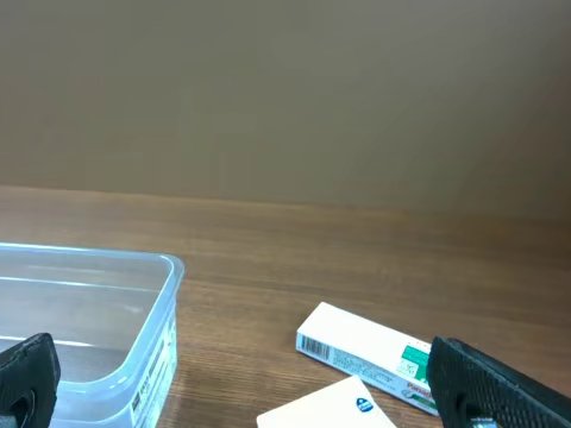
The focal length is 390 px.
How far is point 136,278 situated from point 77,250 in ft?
0.161

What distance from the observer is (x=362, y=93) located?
22.05 inches

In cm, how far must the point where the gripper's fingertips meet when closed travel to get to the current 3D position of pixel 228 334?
28.1

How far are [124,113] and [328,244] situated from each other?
378 millimetres

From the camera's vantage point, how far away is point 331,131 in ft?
1.924

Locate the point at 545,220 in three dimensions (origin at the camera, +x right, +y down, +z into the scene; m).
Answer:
(0.396, 0.010, 0.621)

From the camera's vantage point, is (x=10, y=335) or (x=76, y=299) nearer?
(x=76, y=299)

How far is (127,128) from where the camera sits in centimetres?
60.3

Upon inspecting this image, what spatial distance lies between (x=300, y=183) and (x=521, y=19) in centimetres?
35.9

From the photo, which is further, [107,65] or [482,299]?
[107,65]

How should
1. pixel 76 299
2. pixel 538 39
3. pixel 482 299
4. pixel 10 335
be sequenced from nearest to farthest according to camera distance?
pixel 76 299
pixel 10 335
pixel 482 299
pixel 538 39

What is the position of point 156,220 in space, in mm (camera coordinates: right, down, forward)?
(-194, 10, 567)

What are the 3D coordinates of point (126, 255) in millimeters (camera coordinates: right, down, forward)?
(-120, 31, 283)

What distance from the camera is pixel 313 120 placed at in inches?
22.86

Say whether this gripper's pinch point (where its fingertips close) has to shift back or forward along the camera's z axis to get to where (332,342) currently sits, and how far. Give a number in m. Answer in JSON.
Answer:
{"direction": "forward", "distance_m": 0.230}

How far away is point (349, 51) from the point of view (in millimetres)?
536

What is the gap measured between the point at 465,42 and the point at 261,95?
0.923 feet

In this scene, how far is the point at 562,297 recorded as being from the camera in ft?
1.451

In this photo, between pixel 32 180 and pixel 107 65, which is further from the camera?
pixel 32 180

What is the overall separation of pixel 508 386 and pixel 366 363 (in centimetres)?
25.4

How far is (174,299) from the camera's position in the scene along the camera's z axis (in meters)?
0.265

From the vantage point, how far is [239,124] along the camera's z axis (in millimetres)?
589

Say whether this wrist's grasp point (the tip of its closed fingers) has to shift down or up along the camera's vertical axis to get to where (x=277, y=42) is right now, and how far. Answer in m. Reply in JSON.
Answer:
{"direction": "up", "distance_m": 0.274}

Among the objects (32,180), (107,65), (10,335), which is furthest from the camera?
(32,180)

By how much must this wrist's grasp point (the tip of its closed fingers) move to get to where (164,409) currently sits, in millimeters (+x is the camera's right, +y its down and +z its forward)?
(-83, 113, 190)

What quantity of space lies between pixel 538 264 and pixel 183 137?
519mm

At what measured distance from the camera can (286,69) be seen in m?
0.551
